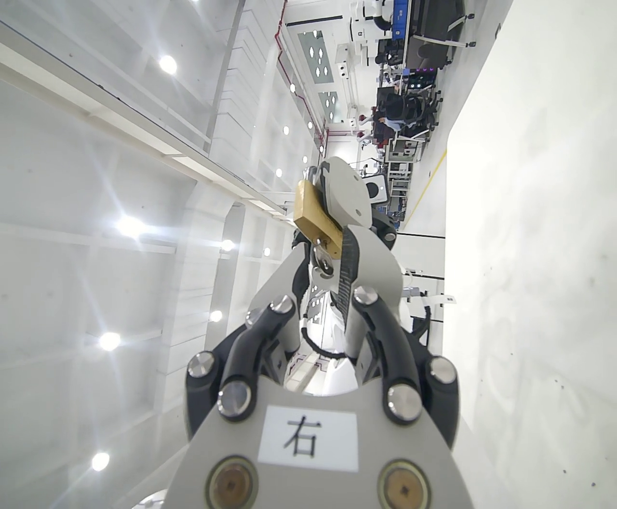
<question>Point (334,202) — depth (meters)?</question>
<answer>0.164 meters</answer>
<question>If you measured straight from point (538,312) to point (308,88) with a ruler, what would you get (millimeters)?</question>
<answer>7398 millimeters</answer>
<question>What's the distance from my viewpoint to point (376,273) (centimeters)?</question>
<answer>11.0 centimeters</answer>
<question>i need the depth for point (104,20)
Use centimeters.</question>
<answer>239.2 centimeters</answer>
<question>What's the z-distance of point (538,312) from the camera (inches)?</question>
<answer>9.0 inches</answer>
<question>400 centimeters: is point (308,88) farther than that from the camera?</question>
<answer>yes</answer>
